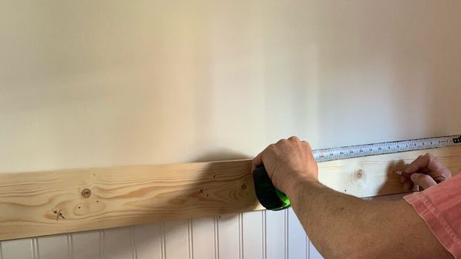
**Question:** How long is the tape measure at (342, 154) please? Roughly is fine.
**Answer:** Around 0.3 metres.

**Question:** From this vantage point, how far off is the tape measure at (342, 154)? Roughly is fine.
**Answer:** Around 1.2 metres.

